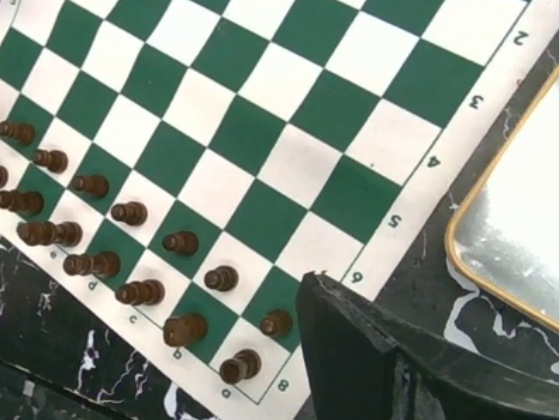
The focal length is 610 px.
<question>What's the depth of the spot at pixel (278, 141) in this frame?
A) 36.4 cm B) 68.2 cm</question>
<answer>A)</answer>
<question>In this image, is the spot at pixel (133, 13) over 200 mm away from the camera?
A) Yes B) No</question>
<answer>A)</answer>
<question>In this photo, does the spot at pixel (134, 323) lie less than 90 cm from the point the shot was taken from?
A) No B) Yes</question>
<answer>B)</answer>
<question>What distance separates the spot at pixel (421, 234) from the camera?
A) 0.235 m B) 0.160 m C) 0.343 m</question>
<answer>C)</answer>
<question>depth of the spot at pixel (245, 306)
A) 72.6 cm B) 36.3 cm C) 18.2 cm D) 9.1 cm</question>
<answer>B)</answer>
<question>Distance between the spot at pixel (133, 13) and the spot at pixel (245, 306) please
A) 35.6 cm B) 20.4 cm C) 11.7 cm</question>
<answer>B)</answer>
